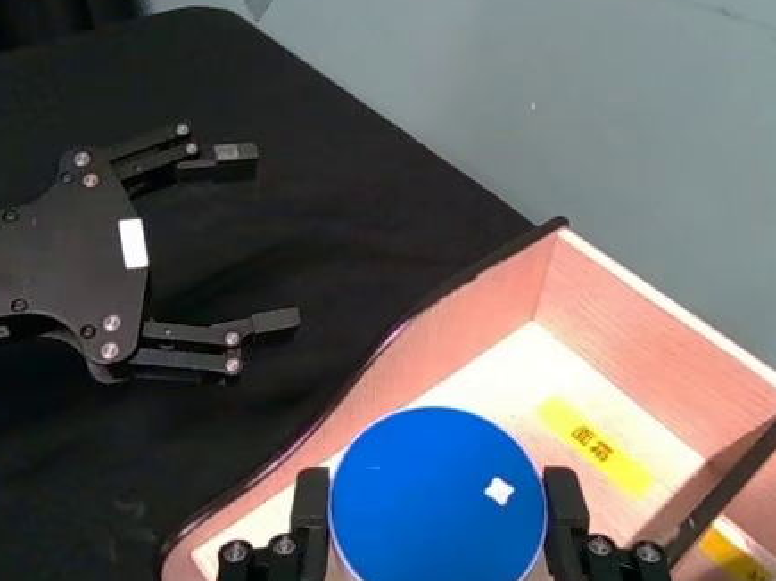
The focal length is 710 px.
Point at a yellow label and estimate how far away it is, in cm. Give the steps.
Position in the image: (561, 416)
Edge pixels: (544, 403), (647, 491)
Apparent span = √((647 - 544)² + (491 - 403)²) = 135 px
Physical span ≈ 5.0 cm
Depth = focal length · physical span / apparent span = 710 · 5.0 / 135 = 26.3 cm
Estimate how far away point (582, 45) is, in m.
0.42
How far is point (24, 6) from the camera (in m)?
0.80
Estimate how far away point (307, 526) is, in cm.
14.9
